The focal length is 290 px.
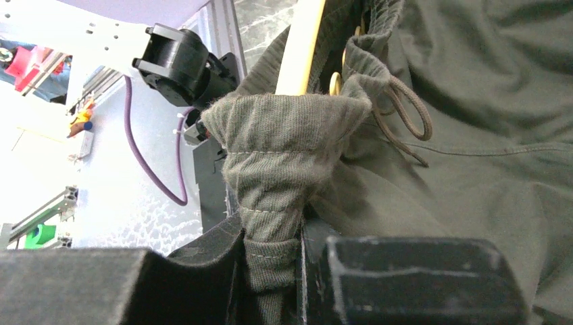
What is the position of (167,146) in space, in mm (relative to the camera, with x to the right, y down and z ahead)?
(-231, -27, 541)

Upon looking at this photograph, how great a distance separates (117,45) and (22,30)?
0.107m

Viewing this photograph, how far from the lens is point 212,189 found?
0.443 meters

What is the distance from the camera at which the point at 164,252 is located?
457mm

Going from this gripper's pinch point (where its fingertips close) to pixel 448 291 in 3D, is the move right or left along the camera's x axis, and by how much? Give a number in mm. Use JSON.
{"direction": "right", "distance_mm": 22}

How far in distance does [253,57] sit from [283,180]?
453 mm

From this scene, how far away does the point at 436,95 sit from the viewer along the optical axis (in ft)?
0.931

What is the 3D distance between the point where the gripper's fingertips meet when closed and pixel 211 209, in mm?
307

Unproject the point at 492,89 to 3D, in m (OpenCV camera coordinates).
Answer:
(0.181, -0.064, 0.262)

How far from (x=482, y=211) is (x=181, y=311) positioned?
0.260m

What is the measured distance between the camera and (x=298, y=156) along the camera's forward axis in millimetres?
92

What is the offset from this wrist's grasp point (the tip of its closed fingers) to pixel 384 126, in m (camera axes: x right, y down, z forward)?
(0.092, -0.050, 0.124)

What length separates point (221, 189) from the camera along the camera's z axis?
434 millimetres

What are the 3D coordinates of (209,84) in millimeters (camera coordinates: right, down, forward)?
(-120, -111, 428)

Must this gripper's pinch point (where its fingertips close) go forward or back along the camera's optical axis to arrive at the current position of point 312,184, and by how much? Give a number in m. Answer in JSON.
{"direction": "back", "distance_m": 0.055}

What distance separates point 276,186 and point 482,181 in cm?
23.0

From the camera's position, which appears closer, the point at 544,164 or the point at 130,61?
the point at 544,164

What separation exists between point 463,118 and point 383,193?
0.369 feet

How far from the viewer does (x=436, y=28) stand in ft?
0.978

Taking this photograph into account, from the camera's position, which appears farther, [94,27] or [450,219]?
[94,27]

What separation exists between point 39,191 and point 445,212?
2.268 metres

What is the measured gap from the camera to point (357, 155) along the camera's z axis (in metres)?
0.270

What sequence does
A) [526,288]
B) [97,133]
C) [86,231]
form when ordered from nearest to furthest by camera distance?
[526,288] < [86,231] < [97,133]

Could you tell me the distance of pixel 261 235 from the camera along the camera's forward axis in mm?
93

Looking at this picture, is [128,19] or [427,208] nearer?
[427,208]

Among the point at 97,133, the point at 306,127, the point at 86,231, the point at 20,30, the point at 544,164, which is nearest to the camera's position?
the point at 306,127

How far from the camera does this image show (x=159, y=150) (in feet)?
1.810
